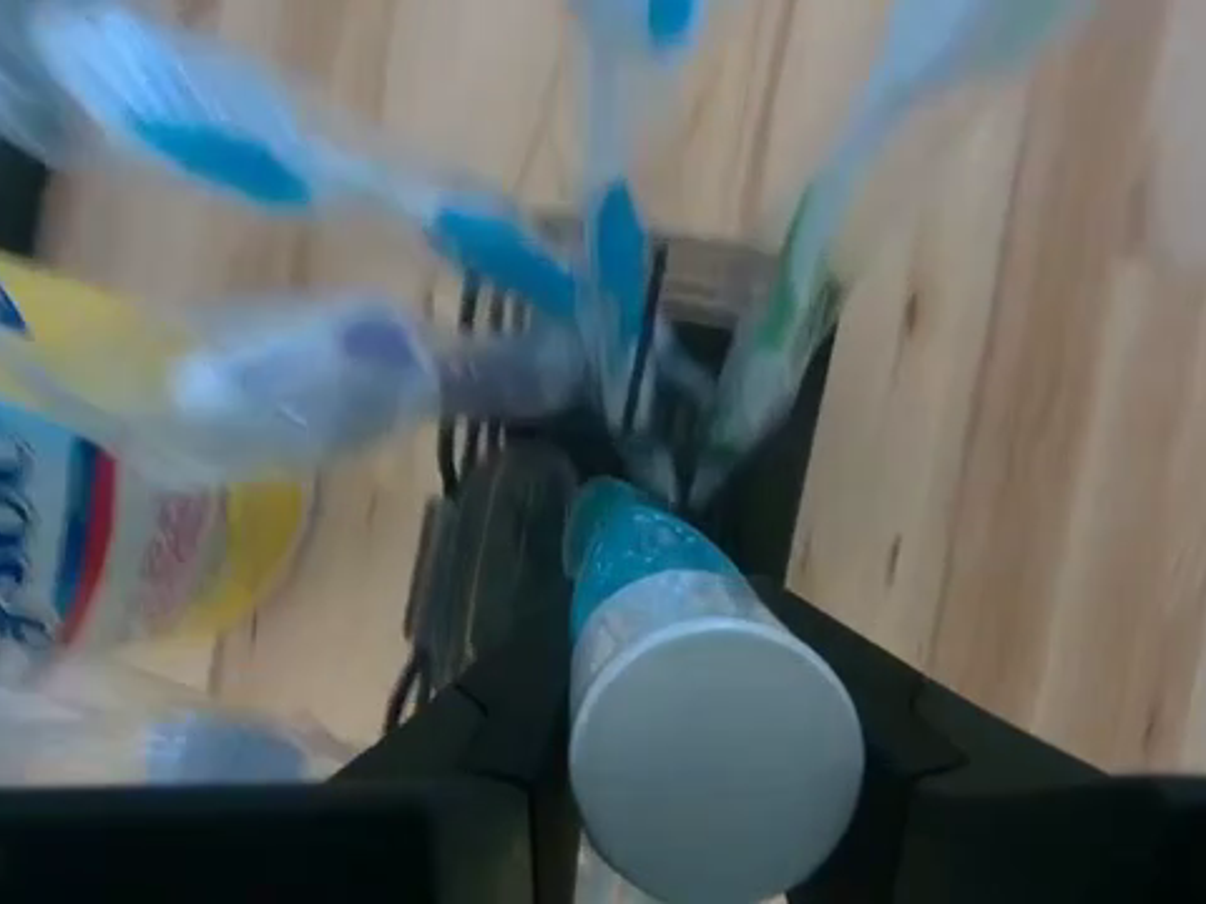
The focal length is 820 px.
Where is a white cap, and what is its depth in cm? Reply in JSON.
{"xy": [719, 757], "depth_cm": 6.5}
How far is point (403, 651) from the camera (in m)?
0.267
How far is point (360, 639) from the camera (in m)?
0.269
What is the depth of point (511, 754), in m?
0.062
